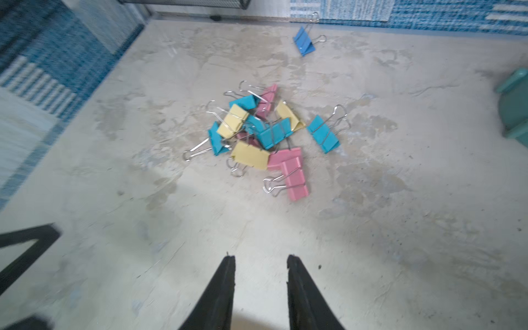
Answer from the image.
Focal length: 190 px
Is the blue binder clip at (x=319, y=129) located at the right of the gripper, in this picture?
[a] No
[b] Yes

[b]

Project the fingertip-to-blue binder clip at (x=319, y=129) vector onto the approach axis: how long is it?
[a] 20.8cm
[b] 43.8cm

[a]

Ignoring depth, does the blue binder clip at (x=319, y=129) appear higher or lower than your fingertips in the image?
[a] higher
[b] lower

[a]

